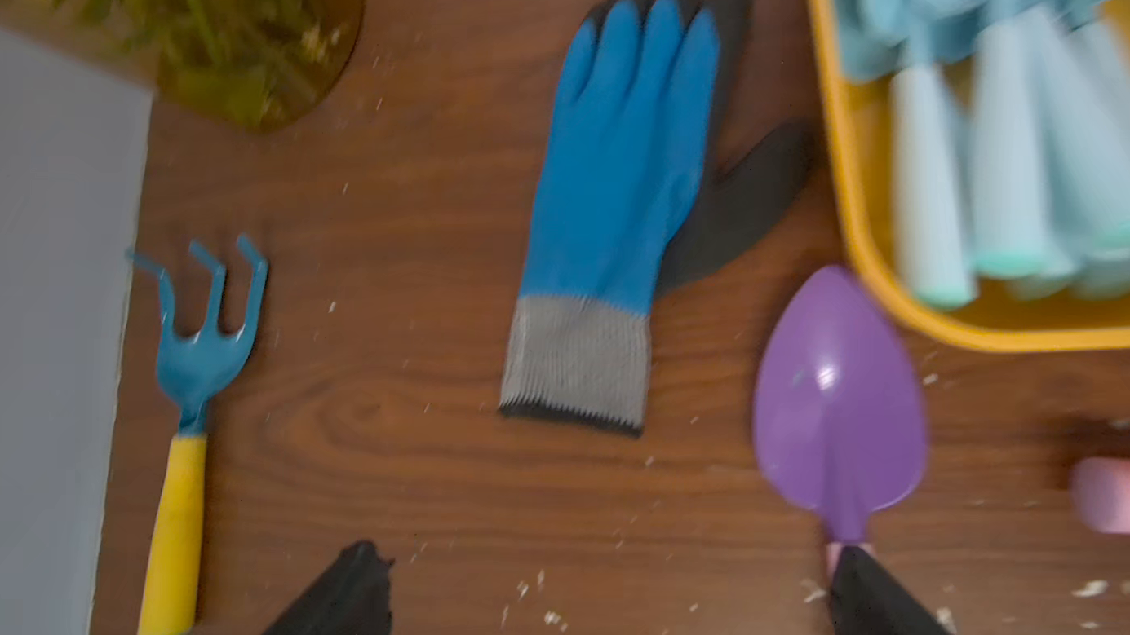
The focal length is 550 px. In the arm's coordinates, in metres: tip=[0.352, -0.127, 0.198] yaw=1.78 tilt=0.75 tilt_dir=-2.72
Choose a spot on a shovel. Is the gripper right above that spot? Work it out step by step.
Shovel: at (839, 399)
Where the gripper would land: (672, 451)
Error right in the picture ≈ 0.077 m
Error up in the picture ≈ 0.022 m
Picture right, in the arm's axes = (cos(yaw), sin(yaw)) = (cos(1.78), sin(1.78)) = (-0.208, 0.978)
Picture up, in the arm's axes = (-sin(yaw), cos(yaw)) = (-0.978, -0.208)
Move = error right × picture right + error up × picture up = 0.077 × (-0.208, 0.978) + 0.022 × (-0.978, -0.208) = (-0.038, 0.071) m
Target = tip + move = (0.352, -0.127) + (-0.038, 0.071) = (0.314, -0.056) m
Length of the move = √((-0.038)² + 0.071²) = 0.081 m
Lined up (within 0.02 m)? 0.081 ≥ 0.02, so no
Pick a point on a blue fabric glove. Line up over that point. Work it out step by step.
Blue fabric glove: at (632, 101)
Where the gripper would land: (672, 451)
Error right in the picture ≈ -0.011 m
Error up in the picture ≈ 0.163 m
Picture right, in the arm's axes = (cos(yaw), sin(yaw)) = (cos(1.78), sin(1.78)) = (-0.208, 0.978)
Picture up, in the arm's axes = (-sin(yaw), cos(yaw)) = (-0.978, -0.208)
Move = error right × picture right + error up × picture up = -0.011 × (-0.208, 0.978) + 0.163 × (-0.978, -0.208) = (-0.157, -0.045) m
Target = tip + move = (0.352, -0.127) + (-0.157, -0.045) = (0.195, -0.172) m
Length of the move = √((-0.157)² + (-0.045)²) = 0.163 m
Lined up before moving (within 0.02 m)? 0.163 ≥ 0.02, so no
